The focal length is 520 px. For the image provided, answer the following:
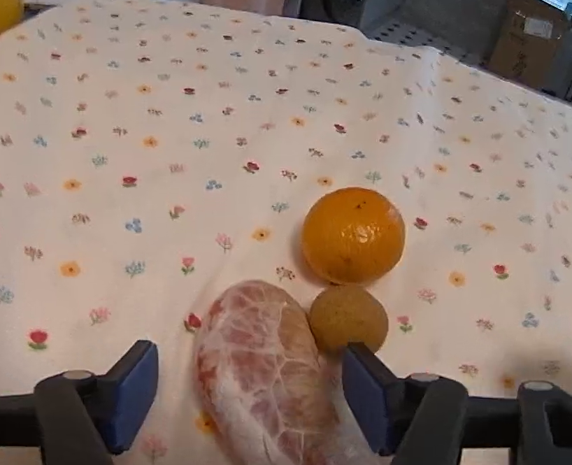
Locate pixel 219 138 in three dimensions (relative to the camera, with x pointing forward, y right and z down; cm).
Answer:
(25.7, -3.3, -4.7)

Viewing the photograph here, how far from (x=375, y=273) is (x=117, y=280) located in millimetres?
95

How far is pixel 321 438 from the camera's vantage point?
5.62 inches

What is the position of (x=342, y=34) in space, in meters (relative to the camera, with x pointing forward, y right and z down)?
(0.387, 0.045, -0.154)

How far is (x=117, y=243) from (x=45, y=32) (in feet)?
0.60

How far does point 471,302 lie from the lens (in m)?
0.21

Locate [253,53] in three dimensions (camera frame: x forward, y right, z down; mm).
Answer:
(336, -21, -120)

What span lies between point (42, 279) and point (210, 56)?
200 mm

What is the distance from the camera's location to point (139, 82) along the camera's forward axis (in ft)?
0.92

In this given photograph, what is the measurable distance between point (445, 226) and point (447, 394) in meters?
0.16

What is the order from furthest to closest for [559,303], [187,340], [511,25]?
[511,25] → [559,303] → [187,340]

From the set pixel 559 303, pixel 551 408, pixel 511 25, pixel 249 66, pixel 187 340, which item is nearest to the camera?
pixel 551 408

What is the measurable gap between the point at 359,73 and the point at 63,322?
260 millimetres

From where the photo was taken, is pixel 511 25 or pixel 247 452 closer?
pixel 247 452

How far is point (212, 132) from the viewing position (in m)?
0.26

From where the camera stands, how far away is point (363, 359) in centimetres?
13.0

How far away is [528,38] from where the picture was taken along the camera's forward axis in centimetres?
207.0

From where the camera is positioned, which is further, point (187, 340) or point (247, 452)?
point (187, 340)

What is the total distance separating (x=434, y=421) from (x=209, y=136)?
8.01 inches

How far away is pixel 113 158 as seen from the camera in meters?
0.23

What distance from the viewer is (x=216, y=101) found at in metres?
0.28

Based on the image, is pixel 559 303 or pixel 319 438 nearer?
pixel 319 438

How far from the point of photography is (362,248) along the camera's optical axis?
0.19 m
